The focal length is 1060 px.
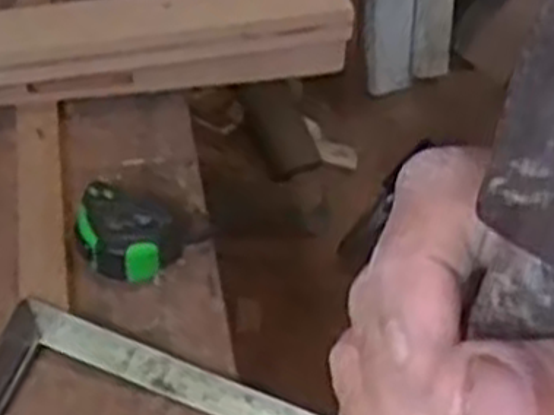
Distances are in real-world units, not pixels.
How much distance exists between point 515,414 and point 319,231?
1.535 m

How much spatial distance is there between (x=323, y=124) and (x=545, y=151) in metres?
1.716

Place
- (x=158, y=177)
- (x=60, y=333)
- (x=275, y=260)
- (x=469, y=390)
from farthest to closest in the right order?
1. (x=275, y=260)
2. (x=158, y=177)
3. (x=60, y=333)
4. (x=469, y=390)

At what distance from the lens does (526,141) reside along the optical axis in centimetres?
17.2

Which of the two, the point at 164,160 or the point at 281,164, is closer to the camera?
the point at 164,160

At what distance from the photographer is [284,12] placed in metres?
0.858

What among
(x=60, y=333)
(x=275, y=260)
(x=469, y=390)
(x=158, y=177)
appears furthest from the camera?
(x=275, y=260)

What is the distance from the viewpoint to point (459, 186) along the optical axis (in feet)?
0.755

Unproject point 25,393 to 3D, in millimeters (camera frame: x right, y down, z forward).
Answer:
(-167, 124, 705)

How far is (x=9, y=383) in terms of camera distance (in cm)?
70.4

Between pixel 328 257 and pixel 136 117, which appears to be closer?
pixel 136 117

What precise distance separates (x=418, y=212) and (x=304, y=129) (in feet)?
5.235

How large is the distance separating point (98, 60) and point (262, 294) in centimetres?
84.8

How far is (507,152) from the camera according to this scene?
0.176 m

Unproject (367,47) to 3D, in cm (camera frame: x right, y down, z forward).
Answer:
(16.5, -29.2, 192.8)

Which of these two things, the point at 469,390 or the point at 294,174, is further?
the point at 294,174

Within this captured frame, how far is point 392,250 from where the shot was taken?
0.747 feet

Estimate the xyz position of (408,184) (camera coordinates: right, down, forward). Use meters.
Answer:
(0.029, -0.005, 0.232)

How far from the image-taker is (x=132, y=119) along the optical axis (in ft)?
2.914

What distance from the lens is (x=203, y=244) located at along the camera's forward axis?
800 millimetres

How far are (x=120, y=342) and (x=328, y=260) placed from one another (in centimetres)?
100.9

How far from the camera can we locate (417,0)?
1.883 meters

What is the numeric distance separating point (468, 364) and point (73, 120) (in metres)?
0.724
